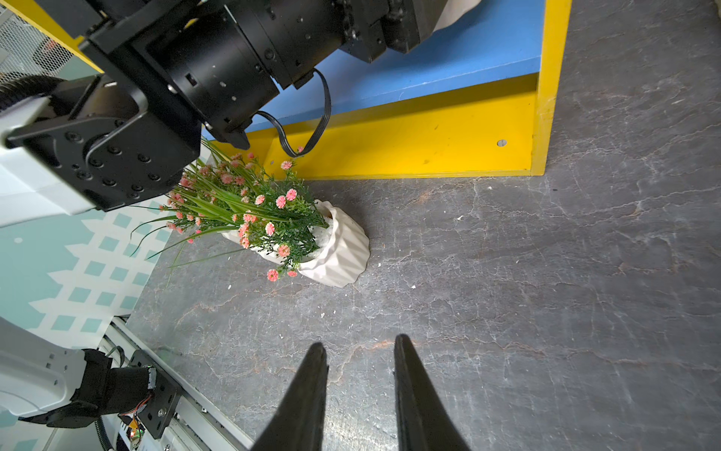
Estimate depth: the spot at pixel (543, 148). [cm] -> 24.1 centimetres
Pick the farther one: the spot at pixel (561, 325) or the spot at pixel (118, 227). -> the spot at pixel (118, 227)
I want to know how far the spot at pixel (69, 321) is from the spot at pixel (74, 91). [cm] -> 68.1 centimetres
Estimate depth: the spot at pixel (112, 286). [cm] -> 64.4 centimetres
I'd like the distance from the camera to the spot at pixel (615, 171). [cm] -> 24.4 centimetres
The spot at pixel (69, 321) is how far from the camera, in cm? -> 58.4 centimetres
Give the depth of the spot at pixel (74, 91) relative to the camera. [cm] -> 18.3 centimetres
